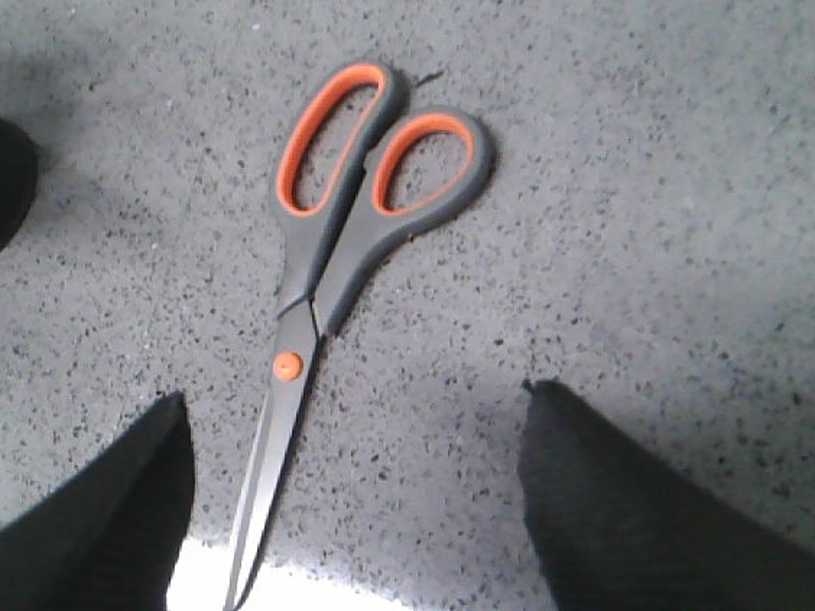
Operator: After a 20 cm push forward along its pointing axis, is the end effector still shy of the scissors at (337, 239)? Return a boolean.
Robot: false
